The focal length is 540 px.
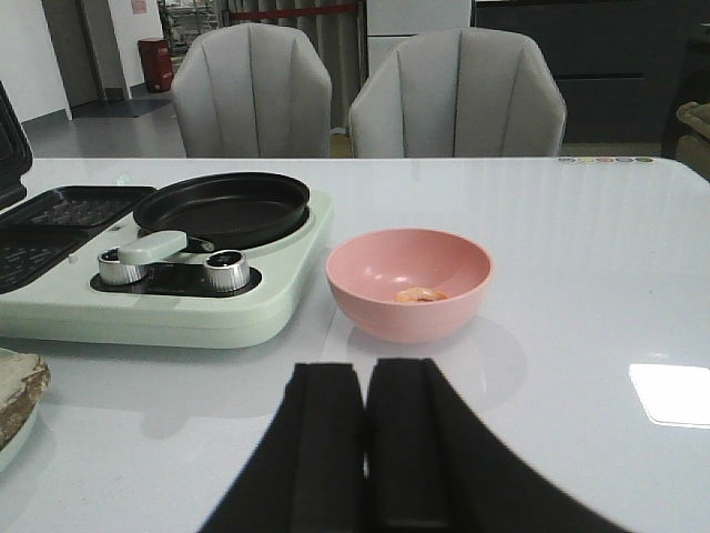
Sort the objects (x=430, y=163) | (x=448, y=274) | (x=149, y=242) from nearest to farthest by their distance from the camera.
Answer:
(x=149, y=242) < (x=448, y=274) < (x=430, y=163)

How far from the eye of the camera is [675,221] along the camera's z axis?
625mm

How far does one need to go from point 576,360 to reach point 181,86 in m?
1.532

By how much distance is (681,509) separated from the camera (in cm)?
28.9

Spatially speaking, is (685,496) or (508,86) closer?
(685,496)

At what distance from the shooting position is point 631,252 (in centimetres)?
55.8

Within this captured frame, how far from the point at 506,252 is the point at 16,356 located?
17.37 inches

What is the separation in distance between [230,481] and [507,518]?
0.288 meters

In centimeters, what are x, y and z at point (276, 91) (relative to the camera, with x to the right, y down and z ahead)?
(-24.1, -51.8, 175.1)

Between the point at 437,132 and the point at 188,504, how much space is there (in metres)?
1.139

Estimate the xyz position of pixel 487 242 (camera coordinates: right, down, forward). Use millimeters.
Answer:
(147, -12, 594)

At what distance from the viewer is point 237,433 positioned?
13.97 inches

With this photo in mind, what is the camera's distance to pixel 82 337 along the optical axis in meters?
0.414

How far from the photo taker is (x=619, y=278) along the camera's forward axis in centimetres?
51.3

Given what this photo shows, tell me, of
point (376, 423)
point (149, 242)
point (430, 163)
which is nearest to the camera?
point (376, 423)

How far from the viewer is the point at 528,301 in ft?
1.586

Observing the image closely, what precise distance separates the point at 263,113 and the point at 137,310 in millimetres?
1486

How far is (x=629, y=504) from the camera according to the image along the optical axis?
0.963 feet

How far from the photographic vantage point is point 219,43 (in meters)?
1.714

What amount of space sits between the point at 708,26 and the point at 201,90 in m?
1.683

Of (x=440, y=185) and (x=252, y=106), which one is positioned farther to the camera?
(x=252, y=106)

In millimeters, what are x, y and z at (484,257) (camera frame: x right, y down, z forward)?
(108, 3, 446)

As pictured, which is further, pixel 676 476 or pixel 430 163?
pixel 430 163
